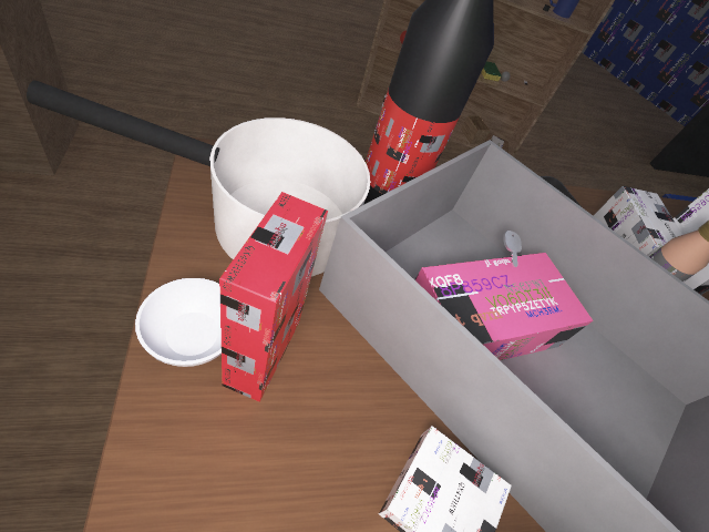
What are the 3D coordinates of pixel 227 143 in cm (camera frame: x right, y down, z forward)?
(-14.1, -13.6, 46.5)

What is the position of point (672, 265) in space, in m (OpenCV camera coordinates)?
(0.392, -0.001, 0.515)

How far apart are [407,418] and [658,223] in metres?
0.462

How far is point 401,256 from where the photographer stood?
532mm

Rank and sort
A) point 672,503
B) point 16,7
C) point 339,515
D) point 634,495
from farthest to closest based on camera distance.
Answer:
point 16,7, point 672,503, point 339,515, point 634,495

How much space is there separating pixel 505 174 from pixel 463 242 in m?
0.104

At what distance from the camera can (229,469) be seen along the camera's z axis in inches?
13.60

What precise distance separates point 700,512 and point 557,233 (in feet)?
0.976

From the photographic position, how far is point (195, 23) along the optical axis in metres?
2.258

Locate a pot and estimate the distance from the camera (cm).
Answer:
[245, 165], 51.8 cm

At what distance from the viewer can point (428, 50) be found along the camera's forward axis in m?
0.402

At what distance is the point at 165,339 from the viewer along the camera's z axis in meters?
0.394

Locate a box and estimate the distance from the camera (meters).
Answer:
(509, 303), 0.439 meters

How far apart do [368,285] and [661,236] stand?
0.438 meters

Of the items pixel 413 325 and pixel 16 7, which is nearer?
pixel 413 325

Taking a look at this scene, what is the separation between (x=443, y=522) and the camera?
0.333 metres

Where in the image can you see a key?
[512,245]

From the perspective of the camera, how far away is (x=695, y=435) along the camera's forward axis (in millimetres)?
431

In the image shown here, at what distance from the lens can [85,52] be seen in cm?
187.9

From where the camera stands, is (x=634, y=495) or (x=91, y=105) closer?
(x=634, y=495)
